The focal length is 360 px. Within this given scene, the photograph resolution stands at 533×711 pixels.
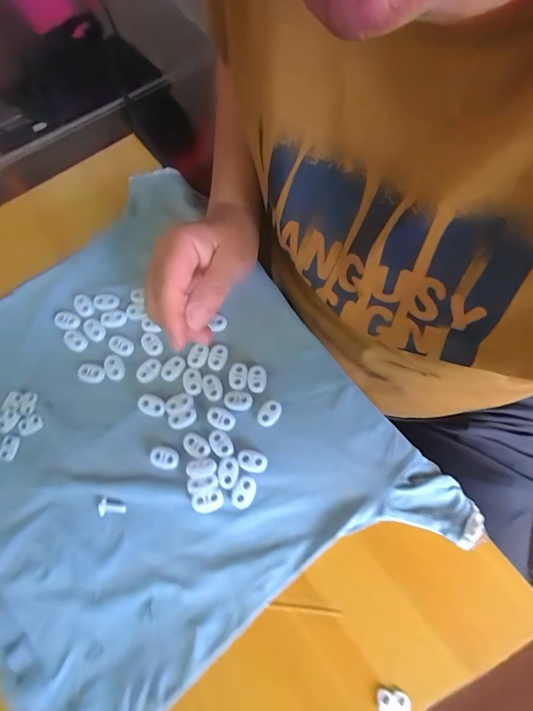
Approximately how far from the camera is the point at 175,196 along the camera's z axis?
1.195ft

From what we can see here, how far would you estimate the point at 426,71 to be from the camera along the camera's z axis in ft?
0.54

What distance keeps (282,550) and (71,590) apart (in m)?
0.15

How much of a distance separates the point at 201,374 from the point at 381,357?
0.15 meters

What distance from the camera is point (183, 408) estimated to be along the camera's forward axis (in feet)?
0.94

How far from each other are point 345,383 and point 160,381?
0.15m

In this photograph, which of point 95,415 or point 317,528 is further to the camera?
point 95,415

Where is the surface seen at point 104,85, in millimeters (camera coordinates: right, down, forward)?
(-223, -370, 491)

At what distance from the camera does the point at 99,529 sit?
0.863ft

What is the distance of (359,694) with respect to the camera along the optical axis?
9.04 inches

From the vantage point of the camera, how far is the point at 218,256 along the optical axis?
25.5 cm

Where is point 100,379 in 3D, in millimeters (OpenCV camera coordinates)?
(-138, 20, 299)

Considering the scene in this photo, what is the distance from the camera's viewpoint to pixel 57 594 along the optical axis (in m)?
0.25

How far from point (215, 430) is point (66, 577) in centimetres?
14.5

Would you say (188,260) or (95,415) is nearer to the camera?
(188,260)

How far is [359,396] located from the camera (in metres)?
0.29

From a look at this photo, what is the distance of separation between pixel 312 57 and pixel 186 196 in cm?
20.4

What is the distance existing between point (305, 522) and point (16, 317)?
0.30 meters

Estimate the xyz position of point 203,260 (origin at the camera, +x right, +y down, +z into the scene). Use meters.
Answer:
(-0.044, -0.067, 0.252)

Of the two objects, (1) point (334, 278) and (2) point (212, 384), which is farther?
(2) point (212, 384)

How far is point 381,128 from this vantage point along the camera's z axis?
0.19 meters
